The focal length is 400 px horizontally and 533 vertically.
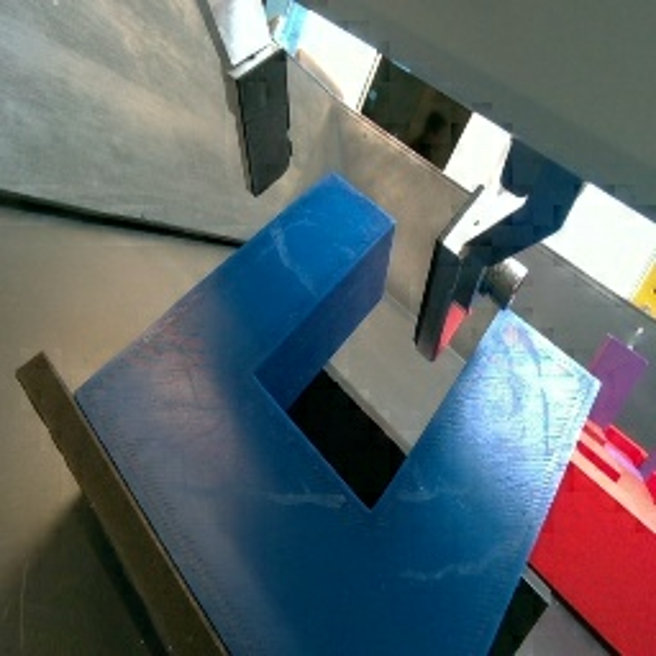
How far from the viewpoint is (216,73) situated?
374 millimetres

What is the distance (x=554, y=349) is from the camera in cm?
11.2

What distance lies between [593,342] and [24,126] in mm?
554

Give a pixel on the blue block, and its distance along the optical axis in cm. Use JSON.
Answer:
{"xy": [257, 462], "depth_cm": 9.4}

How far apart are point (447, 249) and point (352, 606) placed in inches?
2.67

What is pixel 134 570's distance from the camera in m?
0.073

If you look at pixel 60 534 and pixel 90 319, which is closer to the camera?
pixel 60 534

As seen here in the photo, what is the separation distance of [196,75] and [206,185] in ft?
0.259

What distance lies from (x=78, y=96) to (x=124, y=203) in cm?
5.4

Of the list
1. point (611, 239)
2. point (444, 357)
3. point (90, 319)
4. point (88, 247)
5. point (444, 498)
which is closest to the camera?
point (444, 498)

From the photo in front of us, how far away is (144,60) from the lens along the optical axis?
0.987 feet

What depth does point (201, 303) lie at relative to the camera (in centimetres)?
11.7

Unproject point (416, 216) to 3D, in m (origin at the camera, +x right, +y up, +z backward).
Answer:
(0.136, 0.119, -0.570)

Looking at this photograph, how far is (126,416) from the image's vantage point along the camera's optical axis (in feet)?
0.324

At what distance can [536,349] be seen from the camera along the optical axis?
112mm

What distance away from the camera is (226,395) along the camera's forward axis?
0.103 m

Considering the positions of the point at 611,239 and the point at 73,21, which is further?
the point at 611,239

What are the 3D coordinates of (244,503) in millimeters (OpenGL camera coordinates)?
(-17, -30, -89)
